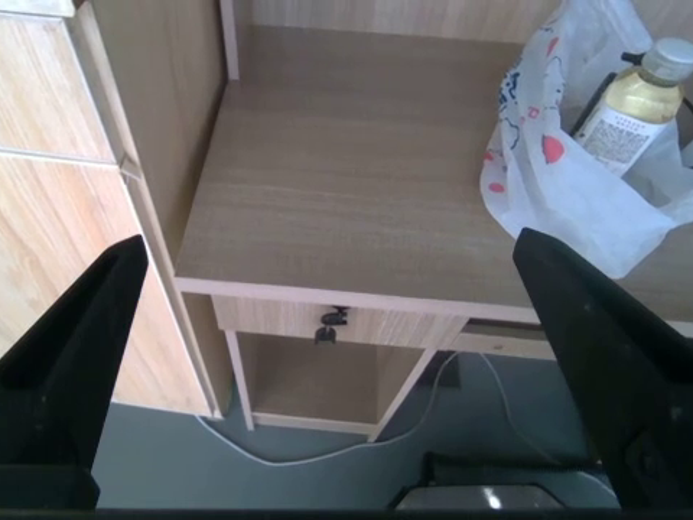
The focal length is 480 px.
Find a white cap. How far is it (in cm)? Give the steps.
Pixel: (670, 59)
Edges: (661, 79), (681, 39)
Apparent span = sqrt((681 - 661)^2 + (79 - 39)^2) = 45 px
True span ≈ 3.9 cm
Distance from the camera = focal length * true span / apparent span = 480 * 3.9 / 45 = 41.6 cm
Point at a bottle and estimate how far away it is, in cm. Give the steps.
Pixel: (638, 103)
Edges: (616, 76), (668, 122)
Apparent span = sqrt((668 - 616)^2 + (122 - 76)^2) = 69 px
True span ≈ 6.1 cm
Distance from the camera = focal length * true span / apparent span = 480 * 6.1 / 69 = 42.4 cm
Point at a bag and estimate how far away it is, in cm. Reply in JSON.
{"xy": [552, 192], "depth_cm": 45.5}
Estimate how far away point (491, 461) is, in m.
1.03
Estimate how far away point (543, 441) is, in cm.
105.3
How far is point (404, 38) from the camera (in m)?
0.71
